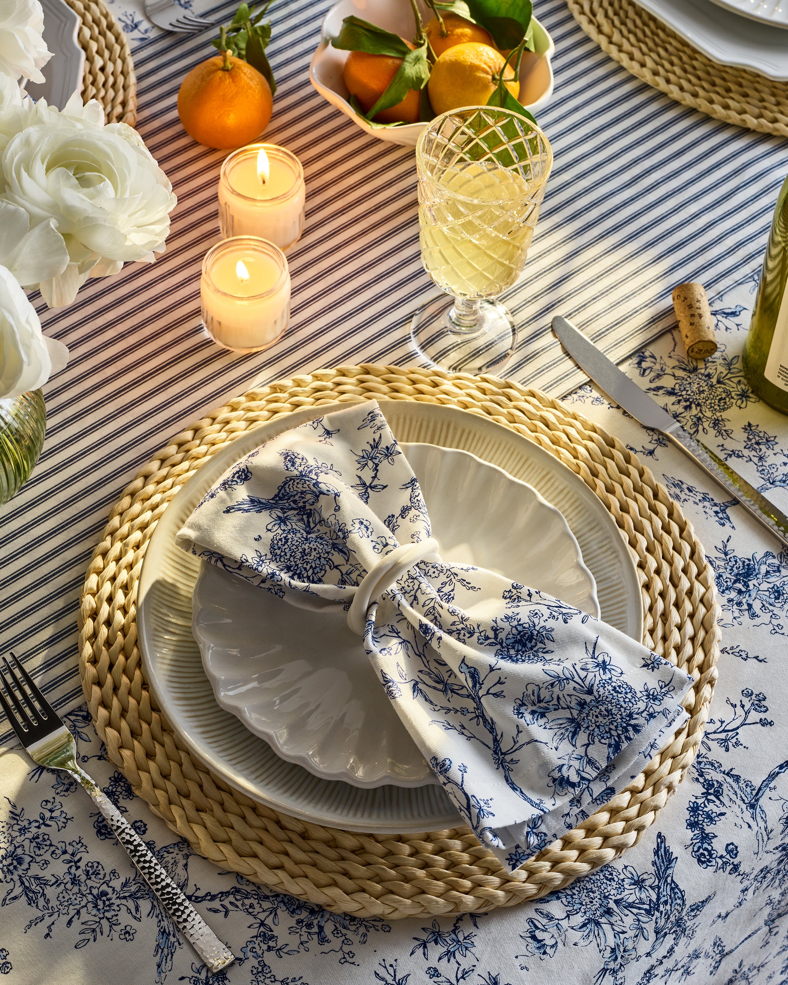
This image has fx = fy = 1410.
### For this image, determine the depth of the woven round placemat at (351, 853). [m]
About 0.748 meters.

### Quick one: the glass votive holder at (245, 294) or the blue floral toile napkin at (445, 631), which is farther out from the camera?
The glass votive holder.

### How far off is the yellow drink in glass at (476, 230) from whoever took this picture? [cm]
About 89.5 centimeters.

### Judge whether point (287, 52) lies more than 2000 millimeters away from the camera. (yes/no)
No.

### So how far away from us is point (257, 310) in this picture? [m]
About 0.930 meters.

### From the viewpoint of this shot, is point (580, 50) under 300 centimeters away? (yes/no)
Yes.

